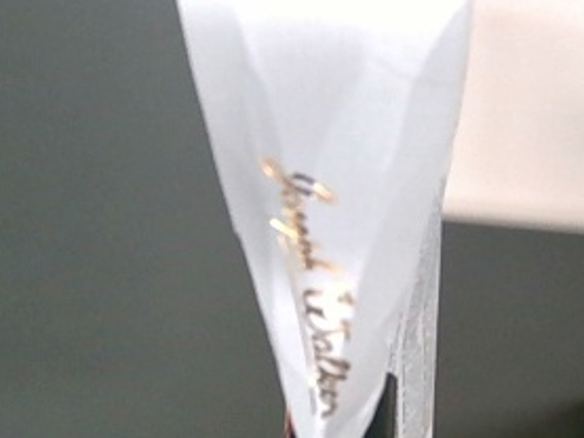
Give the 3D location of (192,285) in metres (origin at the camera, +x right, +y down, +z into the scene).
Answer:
(-0.058, 0.039, 0.512)

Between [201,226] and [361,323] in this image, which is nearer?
[361,323]

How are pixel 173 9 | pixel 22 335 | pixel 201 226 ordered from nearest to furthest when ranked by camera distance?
pixel 173 9
pixel 201 226
pixel 22 335

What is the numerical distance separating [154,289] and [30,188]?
9.4 centimetres

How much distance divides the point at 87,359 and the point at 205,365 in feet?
0.240

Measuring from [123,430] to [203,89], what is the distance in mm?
470

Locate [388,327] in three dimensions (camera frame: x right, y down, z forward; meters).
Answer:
(0.014, 0.016, 0.119)

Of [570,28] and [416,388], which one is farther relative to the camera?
[416,388]

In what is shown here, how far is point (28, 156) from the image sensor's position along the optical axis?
19.57 inches

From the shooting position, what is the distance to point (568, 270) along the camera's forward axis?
0.480 metres

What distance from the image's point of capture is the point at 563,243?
0.475 m

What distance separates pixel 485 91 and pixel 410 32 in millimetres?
356

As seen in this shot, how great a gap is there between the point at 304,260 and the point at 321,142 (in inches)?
0.64

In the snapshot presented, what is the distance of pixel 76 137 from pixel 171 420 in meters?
0.189

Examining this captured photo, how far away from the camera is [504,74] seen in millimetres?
444

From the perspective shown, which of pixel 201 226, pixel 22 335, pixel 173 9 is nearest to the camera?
pixel 173 9

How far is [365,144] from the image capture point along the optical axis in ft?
0.364

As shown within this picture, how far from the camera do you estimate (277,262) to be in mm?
115

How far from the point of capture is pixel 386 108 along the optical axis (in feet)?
0.361

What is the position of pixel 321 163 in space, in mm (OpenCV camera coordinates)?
(4, -8, 112)

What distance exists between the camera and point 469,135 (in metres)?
0.458

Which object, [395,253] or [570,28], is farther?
[570,28]

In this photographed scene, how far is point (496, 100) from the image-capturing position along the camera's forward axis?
1.473 ft
